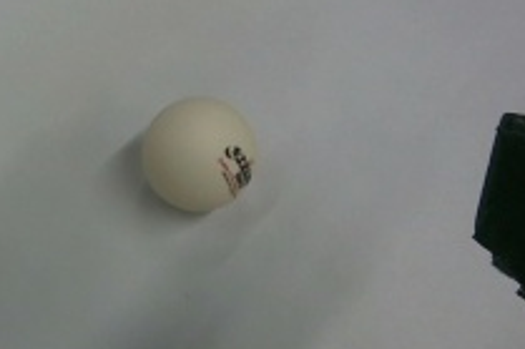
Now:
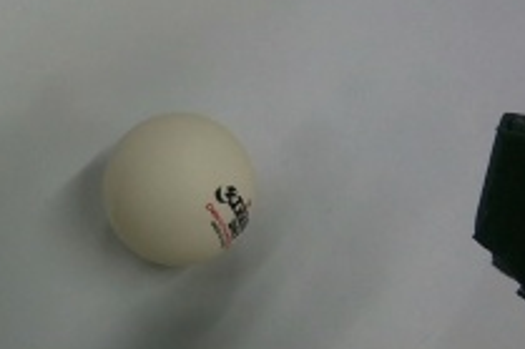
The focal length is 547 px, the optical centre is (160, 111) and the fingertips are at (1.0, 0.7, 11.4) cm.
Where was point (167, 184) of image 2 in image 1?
[186, 145]
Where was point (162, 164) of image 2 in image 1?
[182, 131]
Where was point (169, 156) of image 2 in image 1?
[188, 125]
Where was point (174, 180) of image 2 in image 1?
[192, 142]
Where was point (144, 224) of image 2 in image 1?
[172, 176]
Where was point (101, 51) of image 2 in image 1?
[136, 57]
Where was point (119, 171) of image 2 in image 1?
[152, 143]
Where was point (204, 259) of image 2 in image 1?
[217, 204]
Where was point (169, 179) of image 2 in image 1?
[188, 142]
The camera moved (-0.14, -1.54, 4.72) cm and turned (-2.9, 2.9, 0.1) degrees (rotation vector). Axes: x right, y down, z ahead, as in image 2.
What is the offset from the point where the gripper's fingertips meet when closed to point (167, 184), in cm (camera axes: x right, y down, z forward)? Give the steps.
Match in image 1: (186, 145)
Lens distortion: small
Corrected for the turn = (186, 145) rotated by (2.9, -2.9, -0.1) degrees = (158, 117)
Disparity in y = 117 - 184 = -67 px
Pixels from centre = 117 - 111 = 6 px
Depth = (focal length * move down - pixels from centre * move ahead) / disparity = (547 * (-1.54) - 6 * 4.72) / (-67) = (-842.38 - 28.32) / (-67) = -870.7 / (-67) = 13.0 cm
Right of the camera = (x - centre x) * depth / focal length = (167 - 160) * 13.0 / 547 = 0.2 cm
Down from the camera = (y - centre y) * depth / focal length = (184 - 111) * 13.0 / 547 = 1.7 cm
From the fingertips = (right, down, depth) - fingertips = (0.2, 1.7, 13.0) - (1.0, 0.7, 11.4) = (-0.8, 1.0, 1.6) cm
Is that point where the fingertips would close? maybe
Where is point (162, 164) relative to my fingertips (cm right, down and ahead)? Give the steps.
Match in image 1: (182, 131)
Lens distortion: small
Corrected for the turn = (182, 131) rotated by (2.9, -2.9, -0.1) degrees = (154, 103)
Disparity in y = 103 - 164 = -61 px
Pixels from centre = 103 - 111 = -8 px
Depth = (focal length * move down - pixels from centre * move ahead) / disparity = (547 * (-1.54) - (-8) * 4.72) / (-61) = (-842.38 - (-37.76)) / (-61) = -804.62 / (-61) = 13.2 cm
Right of the camera = (x - centre x) * depth / focal length = (162 - 160) * 13.2 / 547 = 0.0 cm
Down from the camera = (y - centre y) * depth / focal length = (164 - 111) * 13.2 / 547 = 1.3 cm
From the fingertips = (right, down, depth) - fingertips = (0.0, 1.3, 13.2) - (1.0, 0.7, 11.4) = (-1.0, 0.6, 1.8) cm
Is that point where the fingertips would close? no
